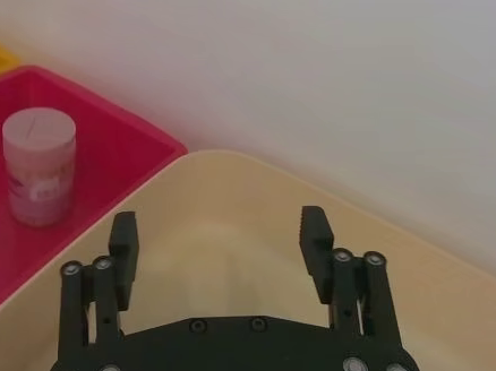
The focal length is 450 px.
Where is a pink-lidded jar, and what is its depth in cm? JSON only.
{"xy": [37, 135], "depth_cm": 30.9}
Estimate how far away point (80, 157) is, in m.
0.403
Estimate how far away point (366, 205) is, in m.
0.351
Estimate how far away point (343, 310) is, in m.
0.131
